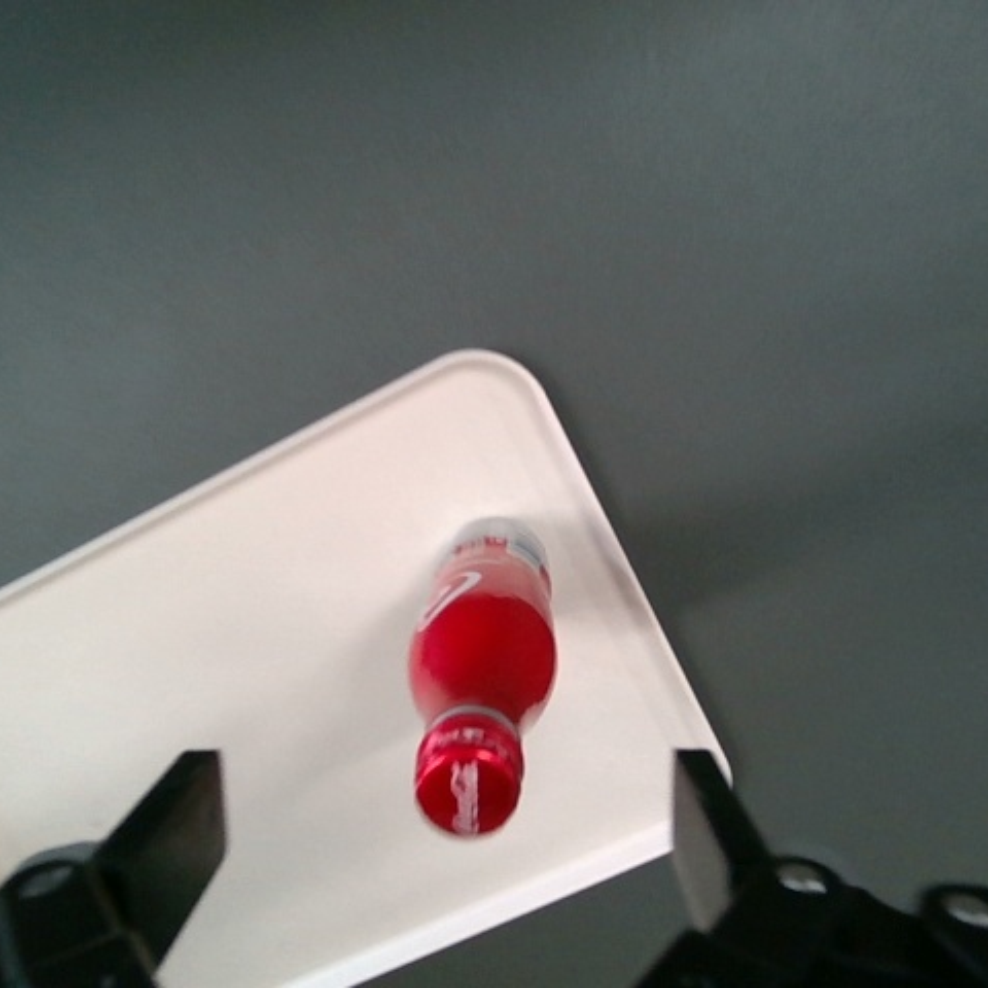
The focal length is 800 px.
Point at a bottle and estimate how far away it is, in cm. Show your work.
Location: (482, 663)
Edge pixels: (410, 678), (552, 678)
Apparent span = 552 − 410 = 142 px
Real span ≈ 4.6 cm
Distance = focal length × real span / apparent span = 800 × 4.6 / 142 = 25.9 cm
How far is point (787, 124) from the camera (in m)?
0.338
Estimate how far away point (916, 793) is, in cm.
39.8
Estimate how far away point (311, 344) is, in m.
0.356
